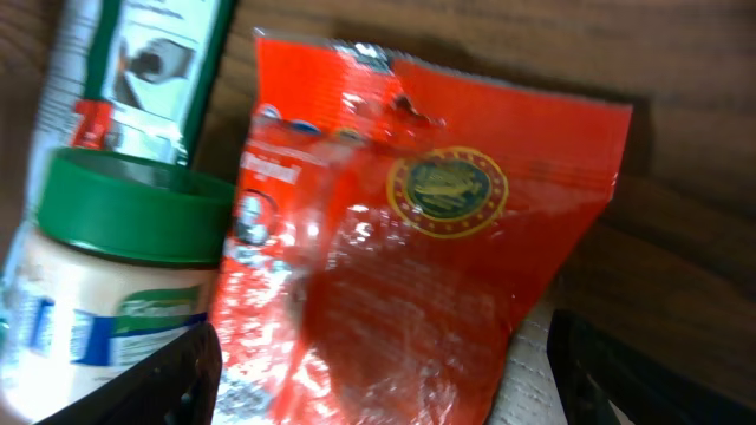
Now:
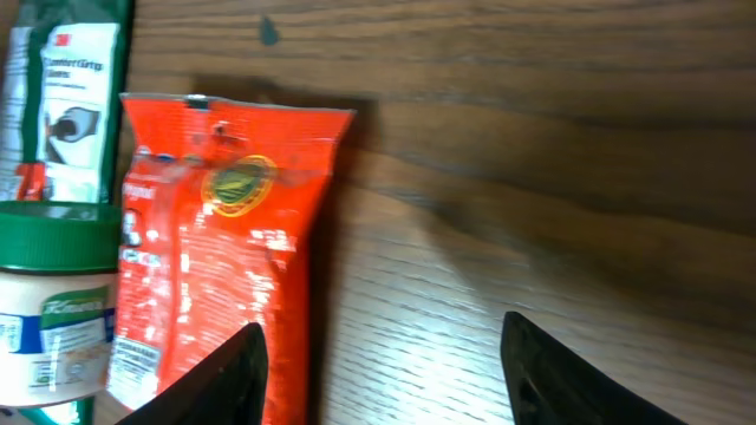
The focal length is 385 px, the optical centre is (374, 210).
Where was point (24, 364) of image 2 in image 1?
[84, 379]
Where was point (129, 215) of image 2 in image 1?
[251, 199]
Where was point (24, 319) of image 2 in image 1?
[95, 319]
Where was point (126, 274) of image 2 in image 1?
[233, 279]
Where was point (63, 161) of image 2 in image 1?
[138, 105]
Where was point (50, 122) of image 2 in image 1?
[126, 53]
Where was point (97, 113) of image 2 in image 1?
[191, 52]
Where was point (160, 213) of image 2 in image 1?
[306, 206]
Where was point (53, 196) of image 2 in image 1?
[119, 147]
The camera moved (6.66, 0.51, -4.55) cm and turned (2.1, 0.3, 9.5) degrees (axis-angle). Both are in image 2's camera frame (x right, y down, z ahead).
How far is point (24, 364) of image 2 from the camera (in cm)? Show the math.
Same point in image 1: (84, 379)
Lens distortion: small
Without the rotation = (84, 379) rotated by (-2.1, -0.3, -9.5) degrees = (109, 444)
Shift in x = 109 - 24 = 85 px
Pixels from centre = 109 - 374 = -265 px
Depth = (focal length * move right - pixels from centre * move ahead) / shift = (385 * 6.66 - (-265) * (-4.55)) / 85 = (2564.1 - 1205.75) / 85 = 1358.35 / 85 = 16.0 cm
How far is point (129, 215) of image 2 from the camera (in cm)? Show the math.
Same point in image 1: (251, 199)
Lens distortion: small
Without the rotation = (251, 199) rotated by (-2.1, -0.3, -9.5) degrees = (250, 234)
Shift in x = 250 - 129 = 121 px
Pixels from centre = 250 - 374 = -124 px
Depth = (focal length * move right - pixels from centre * move ahead) / shift = (385 * 6.66 - (-124) * (-4.55)) / 121 = (2564.1 - 564.2) / 121 = 1999.9 / 121 = 16.5 cm
